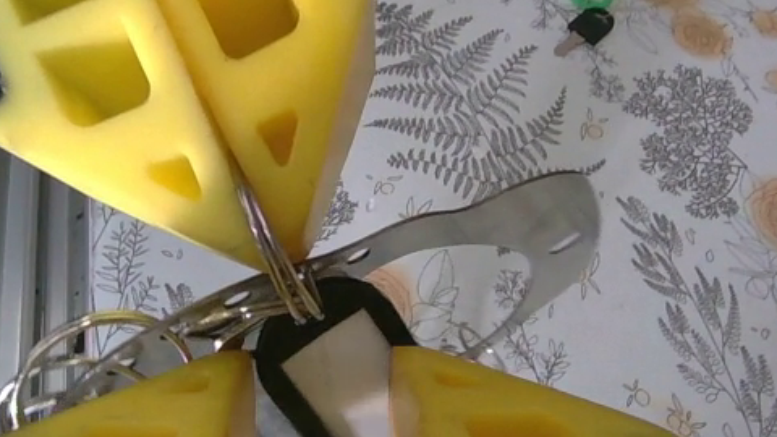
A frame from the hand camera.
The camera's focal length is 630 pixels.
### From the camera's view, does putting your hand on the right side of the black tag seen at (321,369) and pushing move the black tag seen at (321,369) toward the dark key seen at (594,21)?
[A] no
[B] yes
[A]

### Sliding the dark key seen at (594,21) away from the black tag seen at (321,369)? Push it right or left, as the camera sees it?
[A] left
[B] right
[B]

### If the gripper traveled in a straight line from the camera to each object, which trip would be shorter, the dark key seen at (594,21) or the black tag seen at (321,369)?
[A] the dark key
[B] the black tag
[B]

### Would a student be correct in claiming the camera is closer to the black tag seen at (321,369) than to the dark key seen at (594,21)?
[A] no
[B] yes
[B]

